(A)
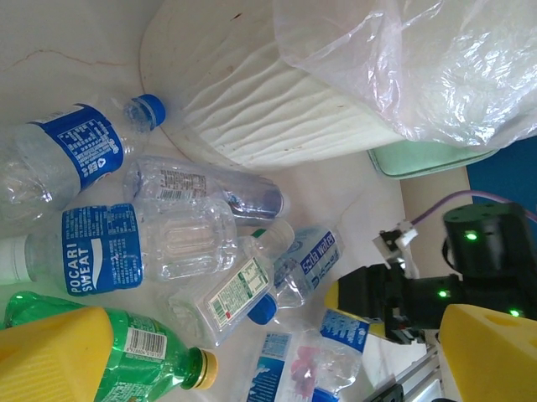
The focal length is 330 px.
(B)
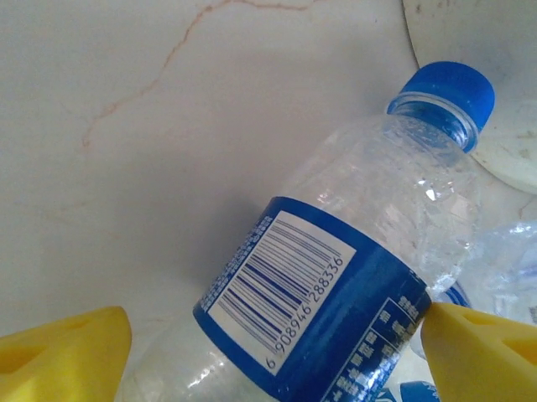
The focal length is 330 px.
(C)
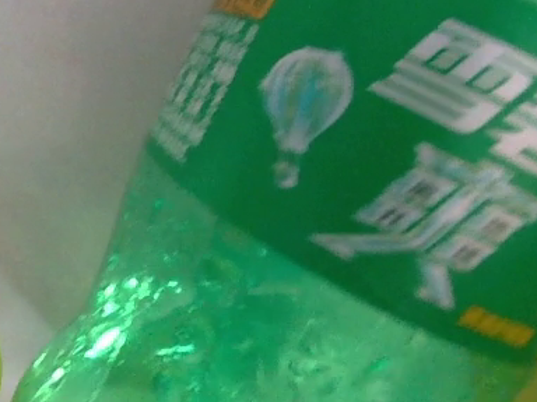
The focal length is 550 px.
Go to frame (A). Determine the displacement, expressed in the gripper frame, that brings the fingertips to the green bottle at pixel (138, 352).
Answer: left by 90 mm, then down by 116 mm, then forward by 84 mm
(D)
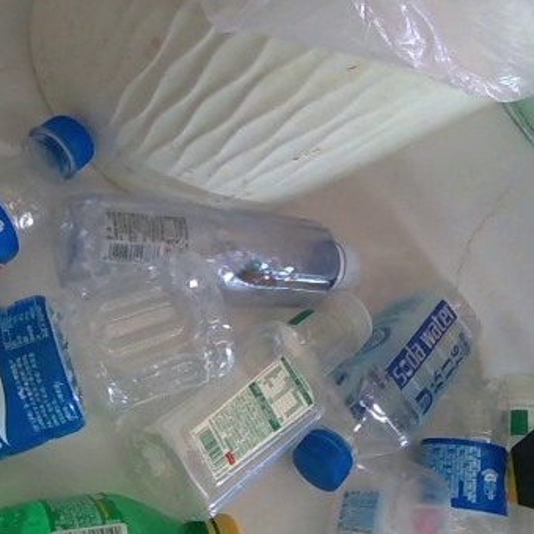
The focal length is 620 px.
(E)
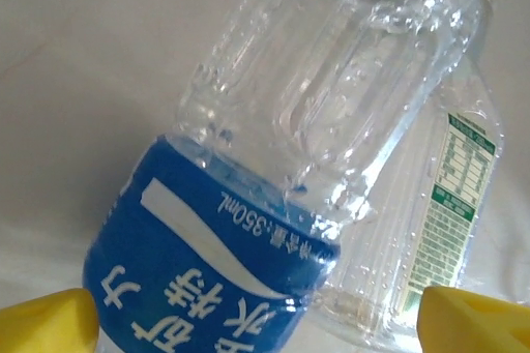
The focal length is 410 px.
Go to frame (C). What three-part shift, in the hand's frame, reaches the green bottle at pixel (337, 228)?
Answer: right by 9 mm, then up by 42 mm, then back by 26 mm
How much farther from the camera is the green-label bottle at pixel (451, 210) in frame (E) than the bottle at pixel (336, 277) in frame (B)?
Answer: 64 mm
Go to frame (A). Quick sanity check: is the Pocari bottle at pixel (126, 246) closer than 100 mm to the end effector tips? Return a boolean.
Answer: false
